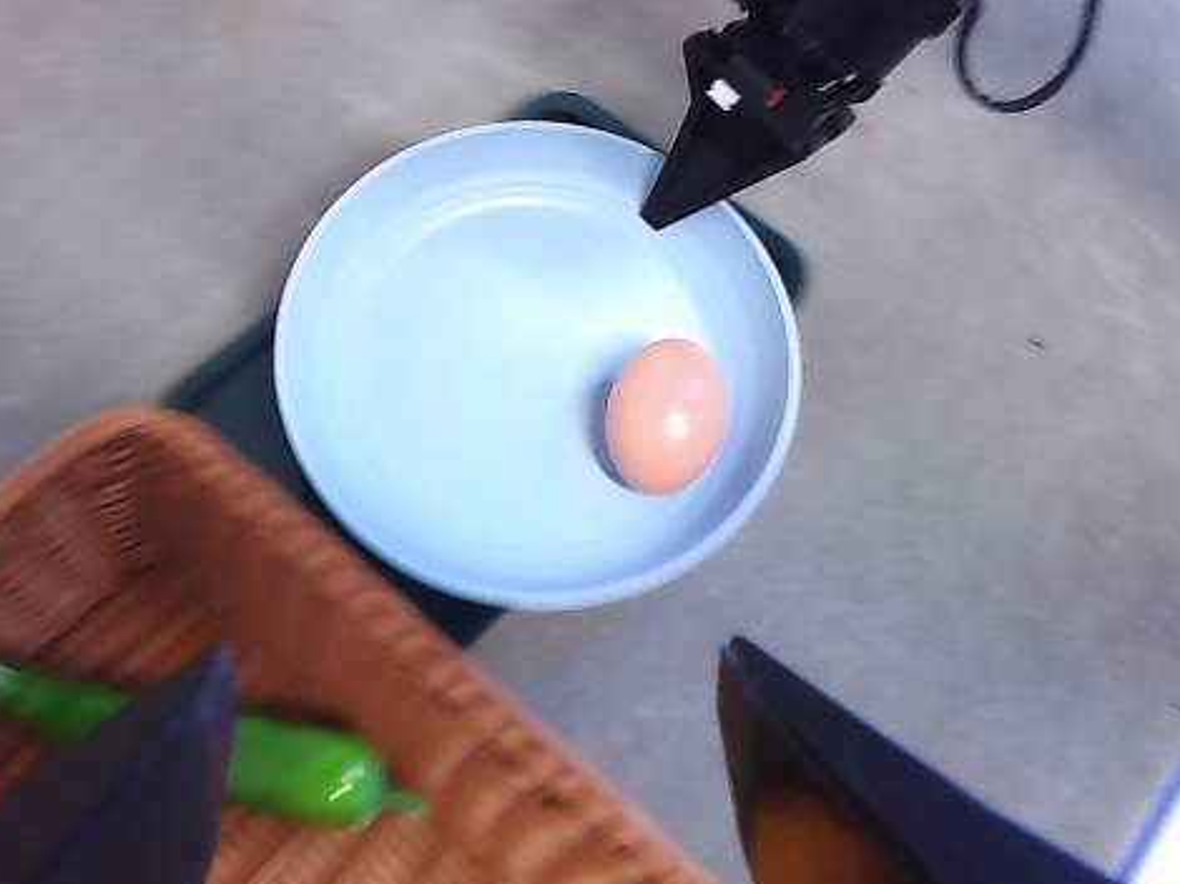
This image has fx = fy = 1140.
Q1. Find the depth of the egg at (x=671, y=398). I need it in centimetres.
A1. Approximately 45.1 cm.

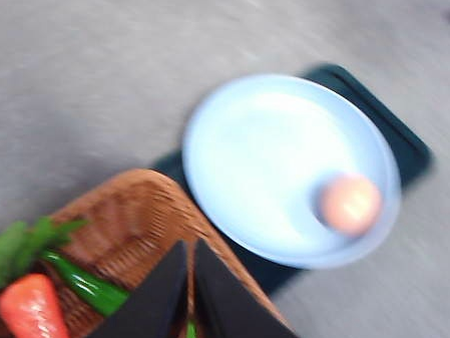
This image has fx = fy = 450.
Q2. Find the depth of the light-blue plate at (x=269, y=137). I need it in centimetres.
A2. Approximately 48.9 cm.

